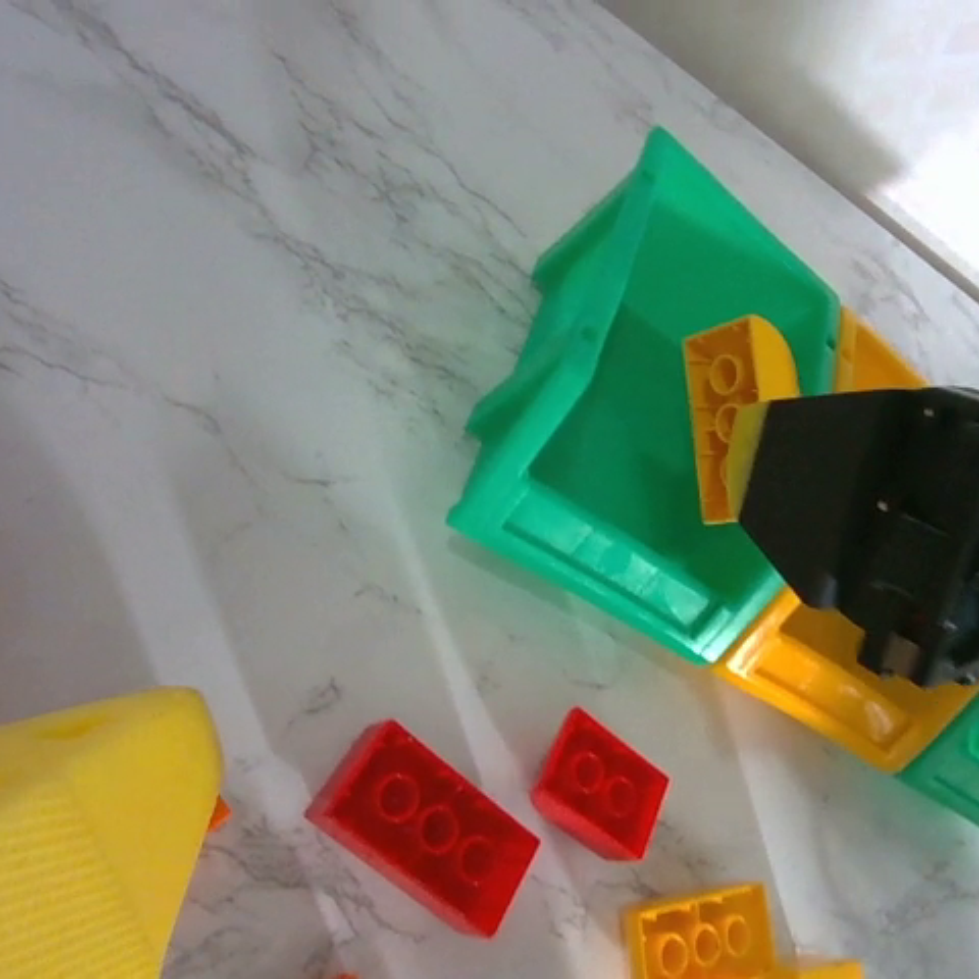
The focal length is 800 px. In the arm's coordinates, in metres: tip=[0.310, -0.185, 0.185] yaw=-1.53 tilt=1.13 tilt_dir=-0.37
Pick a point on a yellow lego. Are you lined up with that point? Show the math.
Yellow lego: pixel (714, 933)
Spot straight below the gripper: (209, 809)
Error right in the image ≈ 0.171 m
Error up in the image ≈ -0.032 m
Image right, in the arm's axes = (cos(yaw), sin(yaw)) = (cos(-1.53), sin(-1.53)) = (0.041, -0.999)
Image up, in the arm's axes = (-sin(yaw), cos(yaw)) = (0.999, 0.041)
Move = error right × image right + error up × image up = 0.171 × (0.041, -0.999) + (-0.032) × (0.999, 0.041) = (-0.025, -0.172) m
Goal = tip + move = (0.310, -0.185) + (-0.025, -0.172) = (0.285, -0.357) m
Length of the move = √((-0.025)² + (-0.172)²) = 0.174 m
Lined up (within 0.02 m)? 0.174 ≥ 0.02, so no
